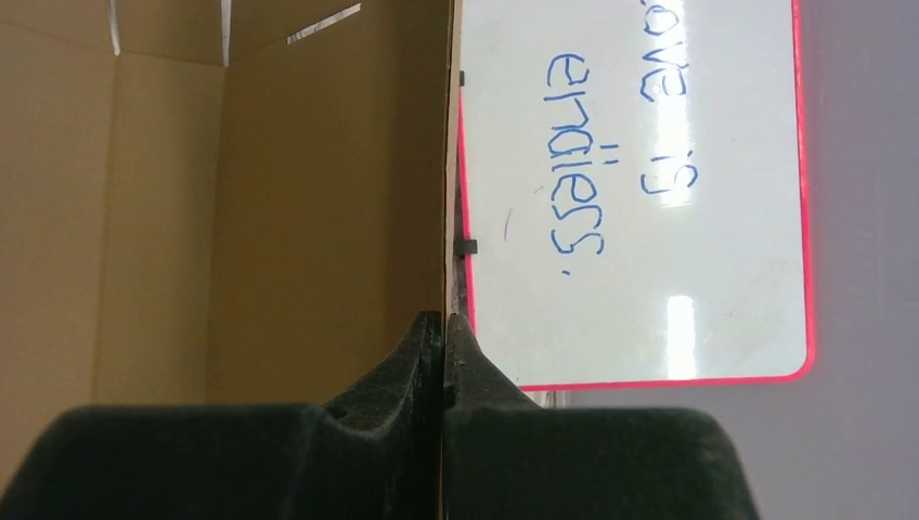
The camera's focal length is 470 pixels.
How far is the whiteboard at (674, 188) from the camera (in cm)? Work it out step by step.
Real size ≈ 29.8 cm
Opposite edges: (462, 196), (806, 184)
Apparent size = sqrt((806 - 462)^2 + (196 - 184)^2) = 344 px
Distance from the camera = focal length * real size / apparent size = 470 * 29.8 / 344 = 40.7 cm
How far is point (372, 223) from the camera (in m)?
0.212
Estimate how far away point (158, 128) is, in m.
0.262
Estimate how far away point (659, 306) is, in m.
0.417
